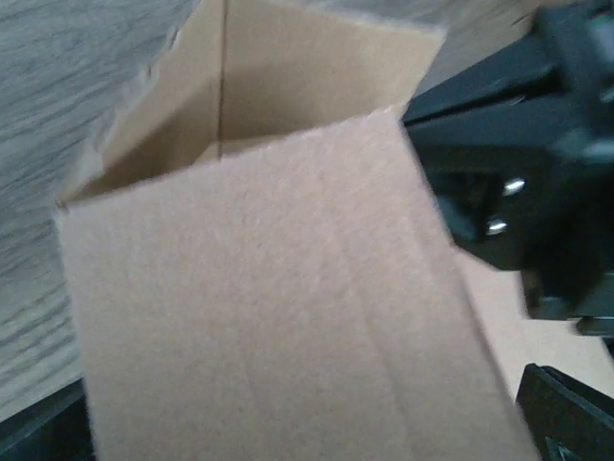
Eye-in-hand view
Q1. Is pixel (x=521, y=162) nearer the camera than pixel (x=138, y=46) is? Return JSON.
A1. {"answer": true}

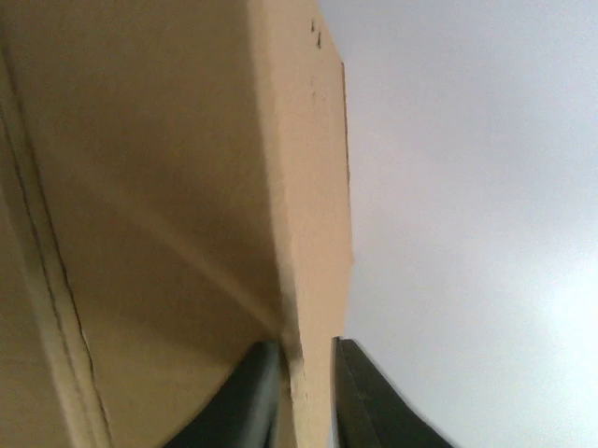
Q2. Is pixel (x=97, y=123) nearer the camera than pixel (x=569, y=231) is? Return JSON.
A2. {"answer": true}

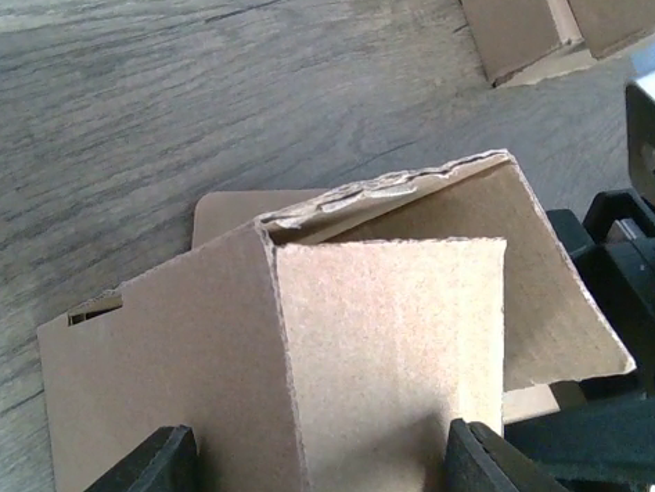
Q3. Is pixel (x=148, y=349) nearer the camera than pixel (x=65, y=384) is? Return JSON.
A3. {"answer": true}

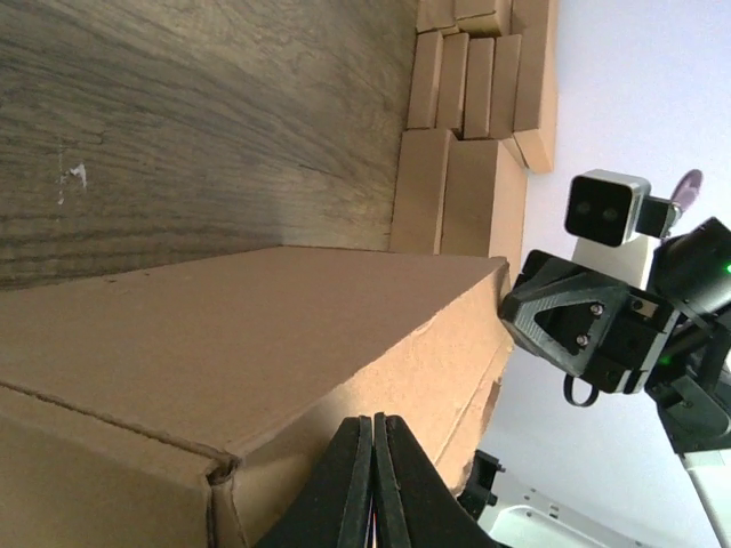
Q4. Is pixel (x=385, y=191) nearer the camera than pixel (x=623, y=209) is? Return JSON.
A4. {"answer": false}

